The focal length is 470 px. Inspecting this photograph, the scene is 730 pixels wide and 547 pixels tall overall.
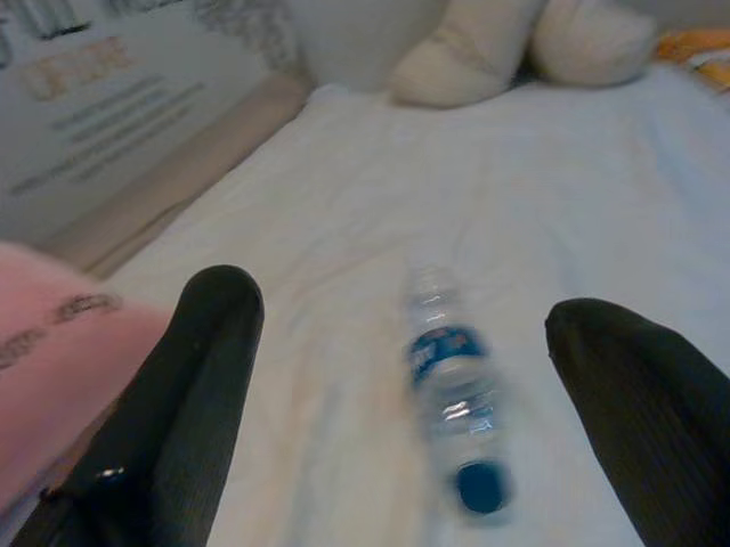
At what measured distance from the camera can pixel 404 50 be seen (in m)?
1.043

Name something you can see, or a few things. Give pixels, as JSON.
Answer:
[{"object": "clear water bottle", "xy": [456, 389]}]

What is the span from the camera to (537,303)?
403mm

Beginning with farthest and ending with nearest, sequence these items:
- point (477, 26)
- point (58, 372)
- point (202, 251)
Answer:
point (477, 26) → point (202, 251) → point (58, 372)

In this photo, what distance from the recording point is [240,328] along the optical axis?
0.088 m

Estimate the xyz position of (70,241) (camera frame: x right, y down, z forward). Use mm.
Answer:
(-360, -47, 565)

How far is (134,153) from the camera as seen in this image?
0.655 meters

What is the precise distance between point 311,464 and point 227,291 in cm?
25.3

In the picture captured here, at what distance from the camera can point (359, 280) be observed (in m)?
0.473

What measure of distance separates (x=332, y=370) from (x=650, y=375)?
32.0 centimetres

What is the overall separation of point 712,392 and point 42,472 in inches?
14.89

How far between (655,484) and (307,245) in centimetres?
49.8

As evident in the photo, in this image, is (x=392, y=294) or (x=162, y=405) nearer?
(x=162, y=405)

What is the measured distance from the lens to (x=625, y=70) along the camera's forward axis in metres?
0.806

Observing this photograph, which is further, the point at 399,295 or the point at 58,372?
the point at 399,295

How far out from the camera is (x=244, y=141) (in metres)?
0.851

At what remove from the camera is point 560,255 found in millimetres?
454

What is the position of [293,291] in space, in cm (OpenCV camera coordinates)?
(-7.5, 1.3, 47.8)
